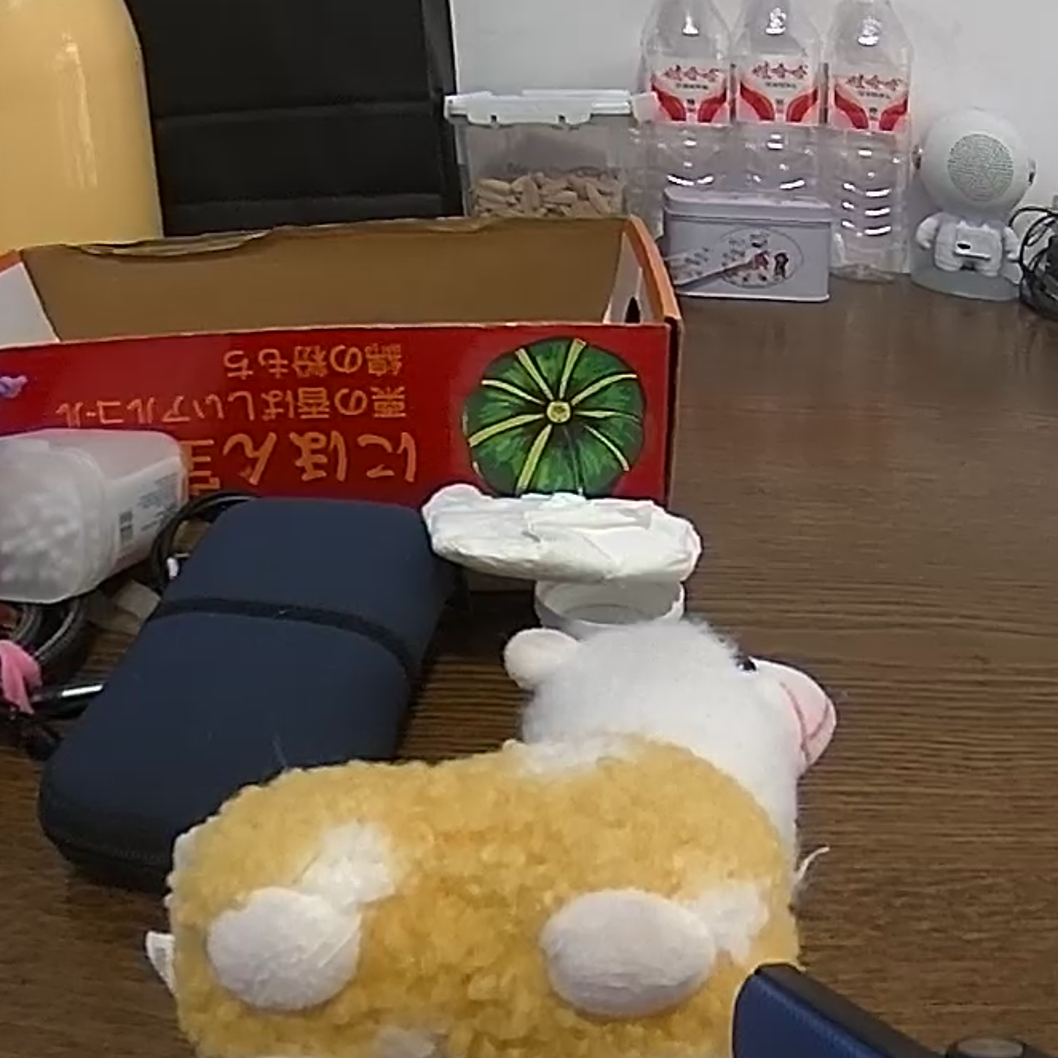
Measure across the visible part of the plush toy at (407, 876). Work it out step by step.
True size ~ 9.6 cm
Endpoints: (174, 863), (791, 899)
Size in pixels = sqrt((791 - 174)**2 + (899 - 863)**2) = 618 px
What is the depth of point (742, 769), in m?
0.198
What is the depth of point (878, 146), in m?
0.687
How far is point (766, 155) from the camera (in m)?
0.710
